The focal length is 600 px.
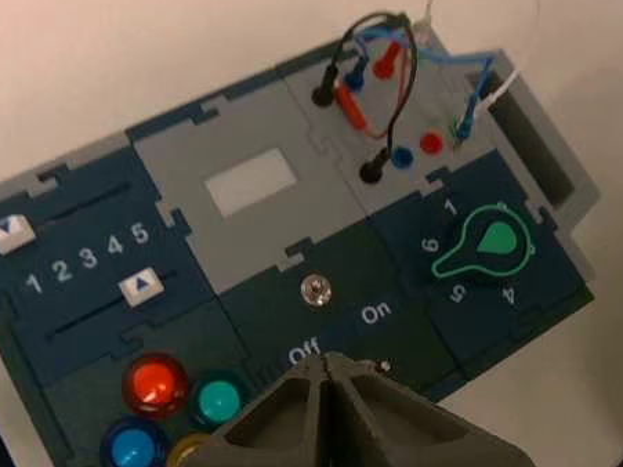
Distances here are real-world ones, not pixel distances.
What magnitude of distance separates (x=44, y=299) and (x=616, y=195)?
0.425 metres

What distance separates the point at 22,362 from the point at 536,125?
340mm

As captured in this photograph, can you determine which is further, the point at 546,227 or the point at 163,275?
the point at 546,227

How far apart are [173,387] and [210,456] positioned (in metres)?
0.224

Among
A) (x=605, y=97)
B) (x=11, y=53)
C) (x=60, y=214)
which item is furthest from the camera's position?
(x=605, y=97)

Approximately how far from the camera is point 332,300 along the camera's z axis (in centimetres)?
33.5

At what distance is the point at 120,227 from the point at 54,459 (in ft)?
0.408

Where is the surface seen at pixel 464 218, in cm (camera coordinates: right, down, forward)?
(8.8, -0.8, 35.0)

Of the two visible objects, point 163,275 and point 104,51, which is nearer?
point 163,275

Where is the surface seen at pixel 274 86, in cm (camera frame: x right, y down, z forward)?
(-2.3, -9.0, 37.1)

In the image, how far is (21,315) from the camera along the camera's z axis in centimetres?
29.9

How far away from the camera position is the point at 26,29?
0.438 metres

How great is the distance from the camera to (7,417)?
0.344 m

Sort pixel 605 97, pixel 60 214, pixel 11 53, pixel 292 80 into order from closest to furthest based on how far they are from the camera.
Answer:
1. pixel 60 214
2. pixel 292 80
3. pixel 11 53
4. pixel 605 97

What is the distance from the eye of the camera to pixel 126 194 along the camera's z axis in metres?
0.331

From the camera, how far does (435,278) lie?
351mm

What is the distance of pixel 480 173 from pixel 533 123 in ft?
0.186

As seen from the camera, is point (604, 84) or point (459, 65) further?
point (604, 84)

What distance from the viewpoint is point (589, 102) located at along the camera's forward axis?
1.672ft

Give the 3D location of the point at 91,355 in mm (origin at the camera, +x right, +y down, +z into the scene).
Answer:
(-113, 63, 300)

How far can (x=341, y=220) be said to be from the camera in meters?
0.352

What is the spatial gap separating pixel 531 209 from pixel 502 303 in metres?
0.066

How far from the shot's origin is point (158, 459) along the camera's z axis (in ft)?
0.942
